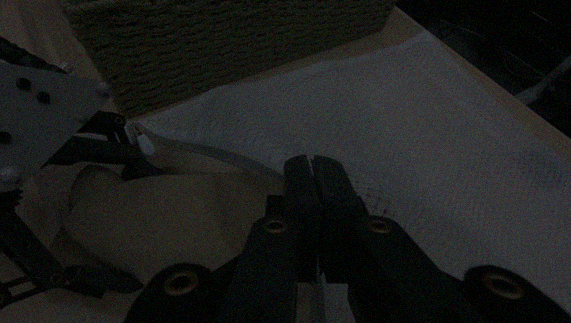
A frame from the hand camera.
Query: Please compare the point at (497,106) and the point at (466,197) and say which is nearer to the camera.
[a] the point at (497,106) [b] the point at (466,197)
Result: b
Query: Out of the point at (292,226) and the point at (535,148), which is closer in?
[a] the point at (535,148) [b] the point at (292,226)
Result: b
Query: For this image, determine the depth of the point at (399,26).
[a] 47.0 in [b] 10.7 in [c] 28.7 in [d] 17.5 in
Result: d
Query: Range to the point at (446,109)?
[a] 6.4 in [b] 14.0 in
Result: b
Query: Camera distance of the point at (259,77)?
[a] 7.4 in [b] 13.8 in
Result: b
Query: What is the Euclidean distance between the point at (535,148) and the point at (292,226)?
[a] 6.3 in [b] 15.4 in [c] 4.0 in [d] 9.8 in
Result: b
